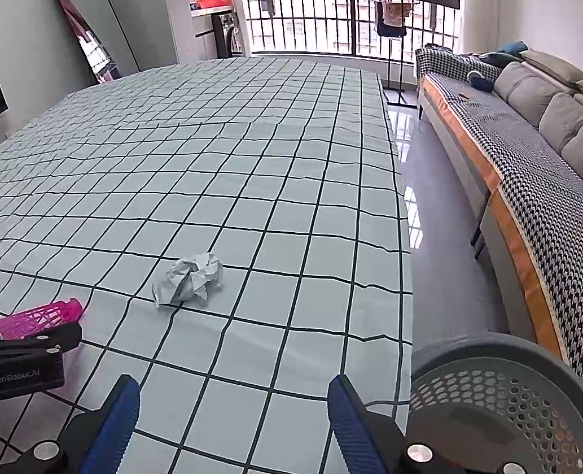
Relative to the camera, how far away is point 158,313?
0.23m

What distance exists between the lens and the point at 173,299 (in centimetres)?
22.0

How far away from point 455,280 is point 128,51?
93.49 inches

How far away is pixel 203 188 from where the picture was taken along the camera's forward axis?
355 millimetres

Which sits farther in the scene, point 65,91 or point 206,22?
point 206,22

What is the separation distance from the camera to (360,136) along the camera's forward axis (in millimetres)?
456

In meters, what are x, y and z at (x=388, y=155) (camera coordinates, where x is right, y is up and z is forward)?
(0.123, 0.105, 0.419)

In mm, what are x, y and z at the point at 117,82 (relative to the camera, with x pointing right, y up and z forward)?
(-509, 511, 911)

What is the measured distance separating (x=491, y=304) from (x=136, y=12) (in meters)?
2.56

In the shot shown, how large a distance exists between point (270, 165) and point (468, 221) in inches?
60.63

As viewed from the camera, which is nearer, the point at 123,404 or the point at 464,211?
the point at 123,404

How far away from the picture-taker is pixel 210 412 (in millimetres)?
173

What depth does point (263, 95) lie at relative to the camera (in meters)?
0.62

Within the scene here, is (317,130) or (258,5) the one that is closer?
(317,130)

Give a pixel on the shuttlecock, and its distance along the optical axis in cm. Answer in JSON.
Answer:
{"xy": [40, 315], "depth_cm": 18.5}

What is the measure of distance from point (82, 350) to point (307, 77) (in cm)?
70.4

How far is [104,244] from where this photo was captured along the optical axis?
290 millimetres

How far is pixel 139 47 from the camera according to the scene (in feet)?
6.50
